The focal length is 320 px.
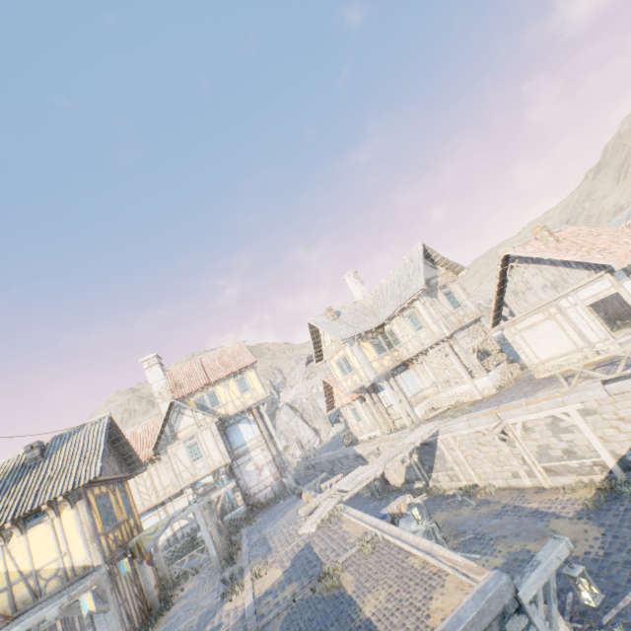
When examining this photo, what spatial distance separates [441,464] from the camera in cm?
1792

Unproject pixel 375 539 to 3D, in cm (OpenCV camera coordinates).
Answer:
(173, 650, 915)

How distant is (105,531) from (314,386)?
5054 centimetres

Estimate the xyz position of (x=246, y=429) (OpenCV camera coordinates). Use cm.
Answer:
(-544, 903, 2503)

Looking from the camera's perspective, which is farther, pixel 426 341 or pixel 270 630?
pixel 426 341

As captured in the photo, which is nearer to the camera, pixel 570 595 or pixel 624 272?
pixel 570 595

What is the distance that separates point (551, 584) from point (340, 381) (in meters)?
18.5

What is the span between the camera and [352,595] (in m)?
7.20

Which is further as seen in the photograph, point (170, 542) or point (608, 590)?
point (170, 542)

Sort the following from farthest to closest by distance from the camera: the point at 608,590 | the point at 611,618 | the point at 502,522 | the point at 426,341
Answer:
the point at 426,341
the point at 502,522
the point at 608,590
the point at 611,618

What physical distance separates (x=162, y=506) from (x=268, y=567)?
1561cm

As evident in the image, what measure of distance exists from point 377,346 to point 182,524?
18747 millimetres

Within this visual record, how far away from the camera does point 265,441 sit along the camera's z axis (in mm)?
25000

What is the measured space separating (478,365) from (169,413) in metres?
21.5

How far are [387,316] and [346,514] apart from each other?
12.7 metres

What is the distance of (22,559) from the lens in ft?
36.3

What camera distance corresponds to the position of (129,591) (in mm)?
12539

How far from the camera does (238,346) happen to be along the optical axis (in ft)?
94.0

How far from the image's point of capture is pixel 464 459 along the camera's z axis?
53.4 ft

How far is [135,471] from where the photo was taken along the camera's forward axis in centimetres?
1784

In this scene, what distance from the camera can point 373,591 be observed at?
6957mm

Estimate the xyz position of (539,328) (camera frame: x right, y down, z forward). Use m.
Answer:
(10.66, 0.63, 14.99)

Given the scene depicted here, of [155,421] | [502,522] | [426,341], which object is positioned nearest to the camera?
[502,522]
